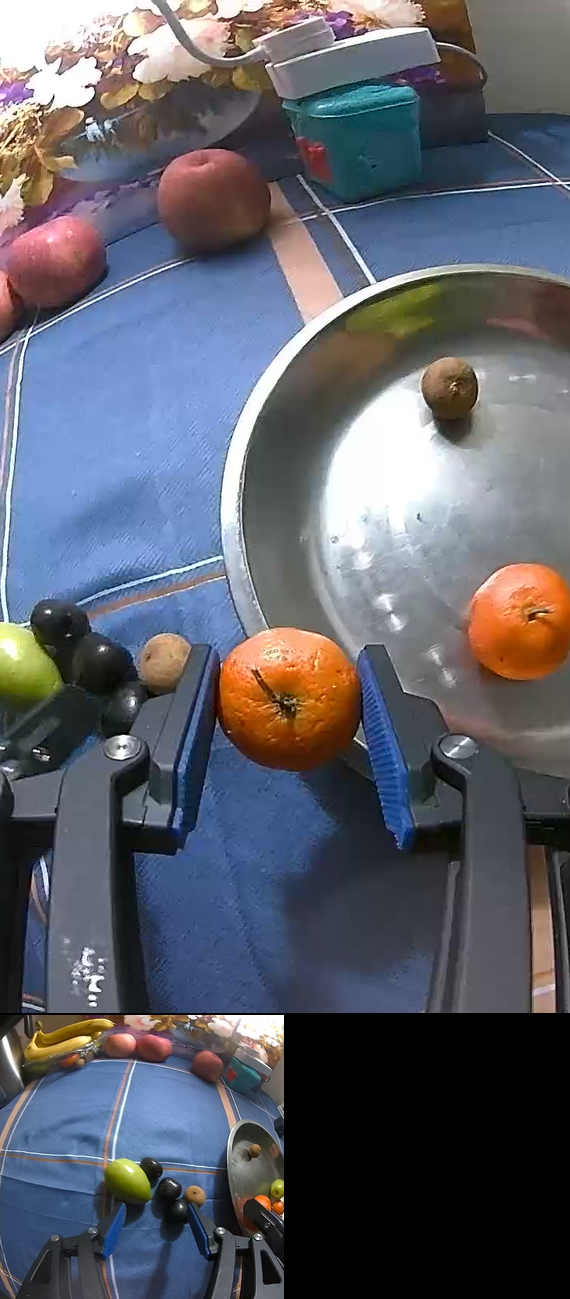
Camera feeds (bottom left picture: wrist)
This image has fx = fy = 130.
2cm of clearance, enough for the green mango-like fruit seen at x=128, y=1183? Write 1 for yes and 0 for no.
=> 0
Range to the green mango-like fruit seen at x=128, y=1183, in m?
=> Around 0.119m
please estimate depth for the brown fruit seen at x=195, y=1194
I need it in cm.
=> Around 14.4cm
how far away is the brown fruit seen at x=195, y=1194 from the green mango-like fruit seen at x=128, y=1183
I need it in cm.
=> Around 7.5cm
